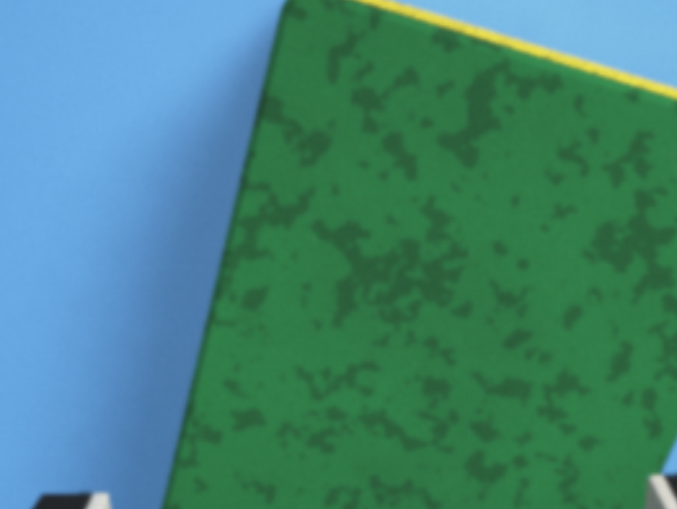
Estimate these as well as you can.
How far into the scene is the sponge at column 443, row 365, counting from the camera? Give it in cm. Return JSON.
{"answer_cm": 13.5}
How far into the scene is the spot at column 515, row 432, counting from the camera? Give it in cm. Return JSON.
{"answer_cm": 13.8}
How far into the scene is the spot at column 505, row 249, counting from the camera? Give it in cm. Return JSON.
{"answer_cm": 12.9}
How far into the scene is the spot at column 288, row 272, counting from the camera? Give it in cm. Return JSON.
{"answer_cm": 13.1}
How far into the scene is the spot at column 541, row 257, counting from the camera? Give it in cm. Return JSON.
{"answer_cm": 12.9}
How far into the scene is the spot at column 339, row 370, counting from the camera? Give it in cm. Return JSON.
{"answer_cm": 13.5}
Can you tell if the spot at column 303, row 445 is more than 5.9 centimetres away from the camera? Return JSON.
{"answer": true}
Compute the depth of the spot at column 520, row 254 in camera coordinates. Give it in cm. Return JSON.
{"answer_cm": 12.9}
